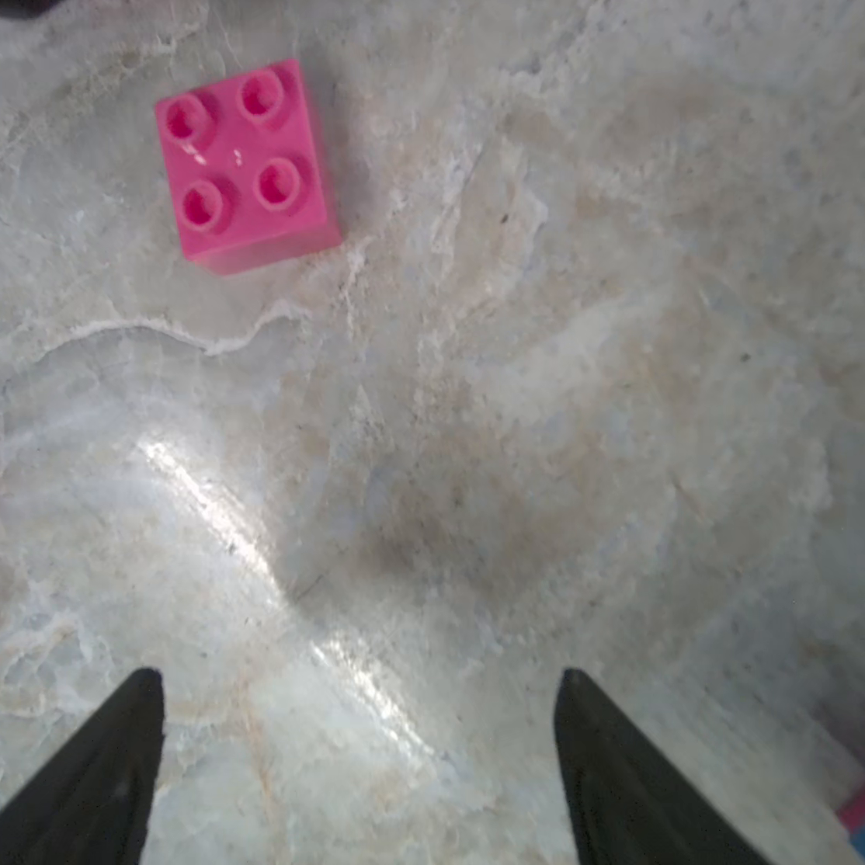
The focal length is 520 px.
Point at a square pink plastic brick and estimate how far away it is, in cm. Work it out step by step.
Position in the image: (241, 135)
Edges: (170, 185), (321, 153)
Size in pixels = √((321 - 170)² + (185 - 153)²) = 154 px
Actual size ≈ 3.2 cm
Distance = focal length × actual size / size in pixels = 520 × 3.2 / 154 = 10.8 cm
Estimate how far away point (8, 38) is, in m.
0.131
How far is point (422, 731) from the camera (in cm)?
12.9
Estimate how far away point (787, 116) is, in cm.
11.0
